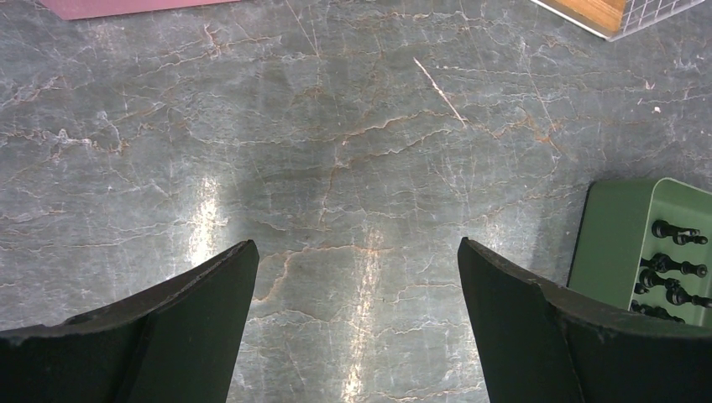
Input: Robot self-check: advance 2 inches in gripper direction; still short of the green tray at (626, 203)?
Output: yes
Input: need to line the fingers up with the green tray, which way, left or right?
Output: right
